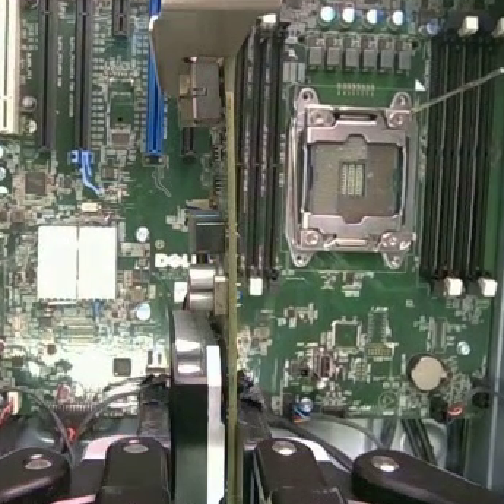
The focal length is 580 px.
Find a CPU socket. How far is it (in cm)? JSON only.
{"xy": [349, 154], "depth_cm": 33.2}
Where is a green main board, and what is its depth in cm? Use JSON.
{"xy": [329, 336], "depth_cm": 34.2}
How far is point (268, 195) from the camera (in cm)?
33.2
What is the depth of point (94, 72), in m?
0.33
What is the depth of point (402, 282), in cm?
34.1
